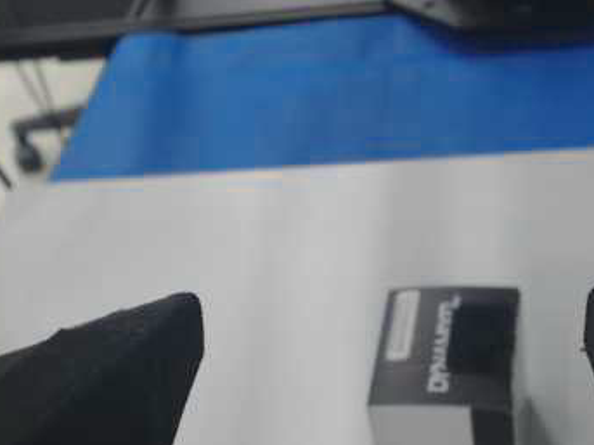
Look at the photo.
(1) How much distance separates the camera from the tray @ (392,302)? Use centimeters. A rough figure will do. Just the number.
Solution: 40
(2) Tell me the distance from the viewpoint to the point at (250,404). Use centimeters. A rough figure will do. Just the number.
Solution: 45
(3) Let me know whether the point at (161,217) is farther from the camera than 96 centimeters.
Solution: Nope
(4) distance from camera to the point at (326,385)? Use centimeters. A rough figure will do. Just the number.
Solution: 45
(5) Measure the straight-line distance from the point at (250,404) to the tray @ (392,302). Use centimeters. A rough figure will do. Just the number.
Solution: 9
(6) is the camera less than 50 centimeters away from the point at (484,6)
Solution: Nope
